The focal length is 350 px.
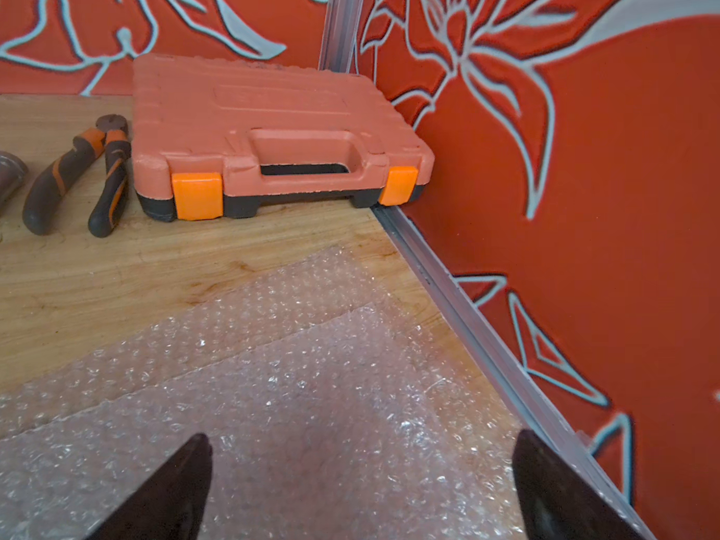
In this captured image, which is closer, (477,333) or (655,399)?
(655,399)

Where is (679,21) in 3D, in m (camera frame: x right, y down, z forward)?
(0.188, -0.136, 0.195)

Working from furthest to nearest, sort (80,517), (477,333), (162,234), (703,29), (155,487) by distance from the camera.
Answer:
(477,333), (162,234), (703,29), (80,517), (155,487)

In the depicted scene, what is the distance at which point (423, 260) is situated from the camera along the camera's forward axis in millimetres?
375

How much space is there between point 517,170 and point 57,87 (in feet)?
1.714

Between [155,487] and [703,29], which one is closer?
[155,487]

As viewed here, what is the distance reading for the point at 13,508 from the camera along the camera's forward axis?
160 mm

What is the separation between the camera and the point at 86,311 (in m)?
0.228

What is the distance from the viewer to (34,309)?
8.71 inches

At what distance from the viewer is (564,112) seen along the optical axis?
261mm

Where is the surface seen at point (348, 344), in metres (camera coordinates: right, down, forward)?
(-0.008, 0.048, 0.252)

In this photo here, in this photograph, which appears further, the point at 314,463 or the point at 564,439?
the point at 564,439

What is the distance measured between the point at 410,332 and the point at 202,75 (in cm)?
32.3

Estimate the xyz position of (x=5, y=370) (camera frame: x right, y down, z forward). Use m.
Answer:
(-0.192, 0.050, 0.195)

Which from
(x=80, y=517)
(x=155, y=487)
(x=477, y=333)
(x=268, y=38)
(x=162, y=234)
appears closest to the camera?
(x=155, y=487)

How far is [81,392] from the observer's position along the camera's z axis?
0.642ft

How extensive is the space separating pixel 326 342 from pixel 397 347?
2.03 inches

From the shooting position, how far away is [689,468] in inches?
9.35

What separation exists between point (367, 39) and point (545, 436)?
47.5 centimetres

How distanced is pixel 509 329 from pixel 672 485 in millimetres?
144

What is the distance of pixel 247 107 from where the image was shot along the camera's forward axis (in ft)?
1.109

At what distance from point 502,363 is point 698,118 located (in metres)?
0.219

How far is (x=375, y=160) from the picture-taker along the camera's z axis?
33.2 cm
